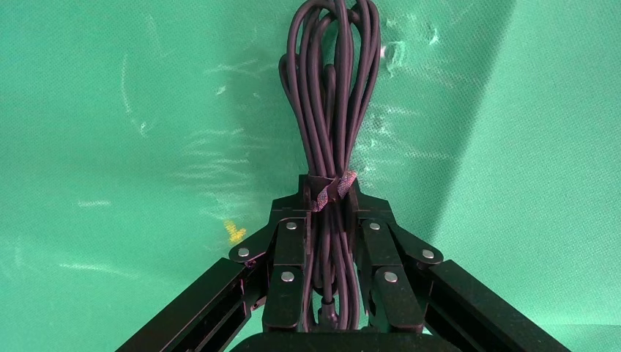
[INFO] range to the point at column 47, row 175 (centimeters): 18.3
[INFO] camera range to the point at column 356, row 39 (centimeters): 15.7
[INFO] the point at column 182, row 269 depth estimate (centimeters): 19.4
[INFO] estimated depth of the point at column 53, row 108 (centimeters): 17.4
[INFO] the point at column 348, row 119 range from camera (centimeters): 15.2
[INFO] direct distance the point at column 249, row 158–the point at column 356, row 39 (centimeters): 8.3
[INFO] viewer distance to the point at column 119, row 105 (centimeters): 17.2
[INFO] camera range to the point at column 249, row 158 (centimeters): 17.7
